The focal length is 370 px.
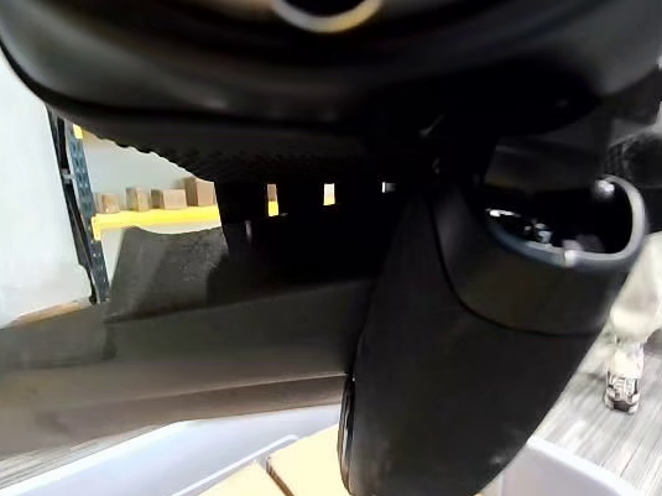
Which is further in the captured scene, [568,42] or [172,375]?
[172,375]

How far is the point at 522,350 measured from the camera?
6.2cm

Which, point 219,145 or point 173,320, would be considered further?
point 173,320

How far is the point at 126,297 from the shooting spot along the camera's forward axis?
0.311ft

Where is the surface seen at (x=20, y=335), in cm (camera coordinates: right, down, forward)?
(-8.4, 2.4, 10.1)

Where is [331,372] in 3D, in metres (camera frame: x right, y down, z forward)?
(0.000, 0.031, 0.092)

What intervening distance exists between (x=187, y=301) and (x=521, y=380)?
0.073m

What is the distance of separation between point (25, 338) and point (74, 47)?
0.086m

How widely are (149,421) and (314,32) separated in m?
0.105

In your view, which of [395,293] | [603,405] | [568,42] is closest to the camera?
[568,42]

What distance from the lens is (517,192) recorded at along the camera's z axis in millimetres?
60

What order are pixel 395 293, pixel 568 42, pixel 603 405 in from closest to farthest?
pixel 568 42 < pixel 395 293 < pixel 603 405

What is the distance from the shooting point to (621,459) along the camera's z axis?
0.833 metres

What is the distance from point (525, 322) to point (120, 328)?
8.8cm

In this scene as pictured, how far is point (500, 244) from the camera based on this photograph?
0.179 feet

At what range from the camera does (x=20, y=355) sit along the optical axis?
0.098 metres

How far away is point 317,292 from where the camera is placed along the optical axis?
8.2cm

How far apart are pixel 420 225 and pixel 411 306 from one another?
15mm

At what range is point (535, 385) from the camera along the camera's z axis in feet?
0.215

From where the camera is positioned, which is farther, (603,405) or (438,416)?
(603,405)

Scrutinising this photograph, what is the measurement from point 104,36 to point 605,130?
0.071 m

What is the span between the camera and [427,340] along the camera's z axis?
0.217ft

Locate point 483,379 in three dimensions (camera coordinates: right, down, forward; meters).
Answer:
(0.027, 0.024, 0.066)
